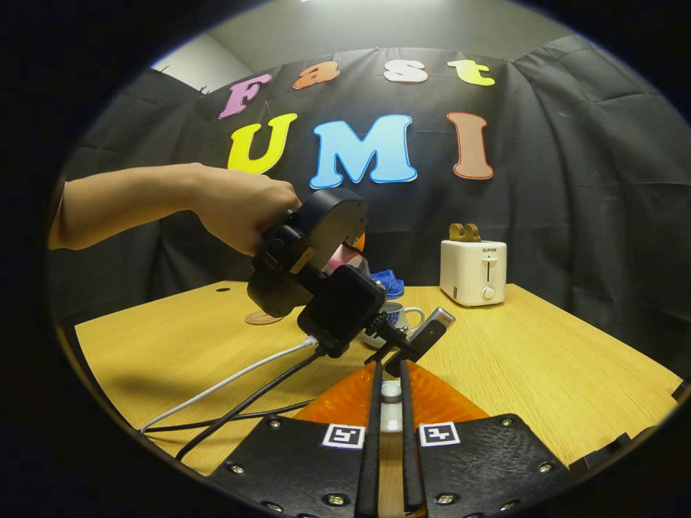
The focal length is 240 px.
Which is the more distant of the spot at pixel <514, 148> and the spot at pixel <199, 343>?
spot at pixel <514, 148>
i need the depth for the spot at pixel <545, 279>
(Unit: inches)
21.3
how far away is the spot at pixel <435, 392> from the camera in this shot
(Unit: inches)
3.6
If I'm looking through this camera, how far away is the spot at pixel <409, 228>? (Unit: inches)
27.5
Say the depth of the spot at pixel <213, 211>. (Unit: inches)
6.3
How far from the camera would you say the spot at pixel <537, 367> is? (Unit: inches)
7.3
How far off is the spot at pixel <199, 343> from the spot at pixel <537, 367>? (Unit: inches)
21.3
